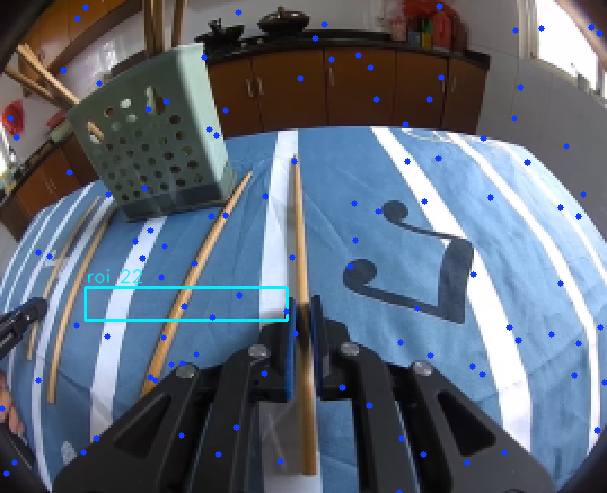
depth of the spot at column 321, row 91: 107.9 cm
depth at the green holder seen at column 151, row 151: 15.1 cm
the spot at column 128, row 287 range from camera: 14.9 cm
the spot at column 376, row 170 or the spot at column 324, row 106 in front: the spot at column 376, row 170
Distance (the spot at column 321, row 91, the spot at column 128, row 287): 130.1 cm
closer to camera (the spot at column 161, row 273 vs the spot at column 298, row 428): the spot at column 298, row 428
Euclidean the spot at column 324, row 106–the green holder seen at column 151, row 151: 125.1 cm
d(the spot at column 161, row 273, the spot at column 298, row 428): 14.3 cm
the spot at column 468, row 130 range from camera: 126.0 cm
